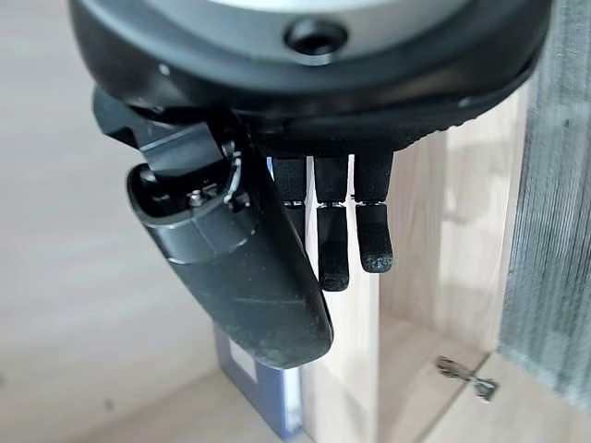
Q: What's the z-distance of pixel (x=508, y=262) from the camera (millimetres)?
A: Around 463 millimetres.
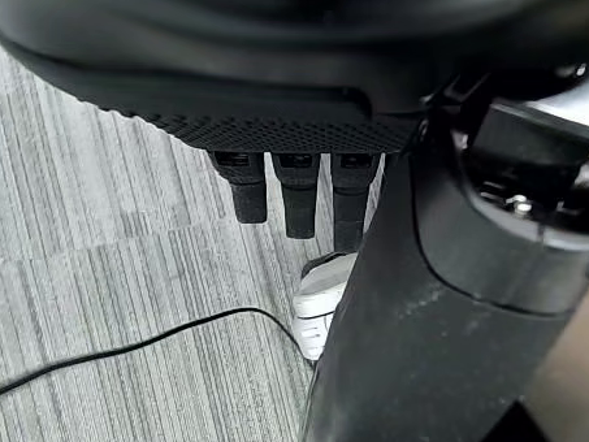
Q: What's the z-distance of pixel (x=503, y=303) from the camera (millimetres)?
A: Around 64 millimetres.
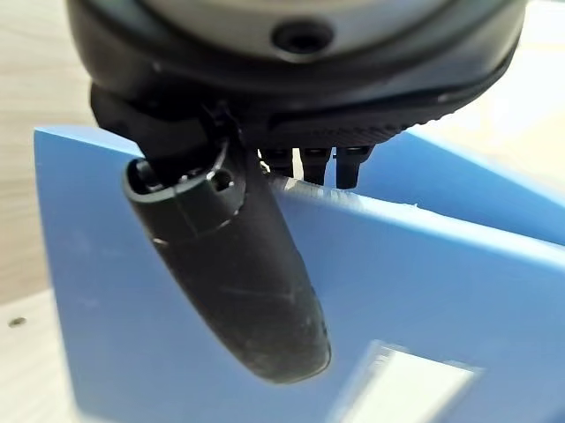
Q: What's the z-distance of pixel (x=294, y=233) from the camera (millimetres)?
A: Around 108 millimetres.
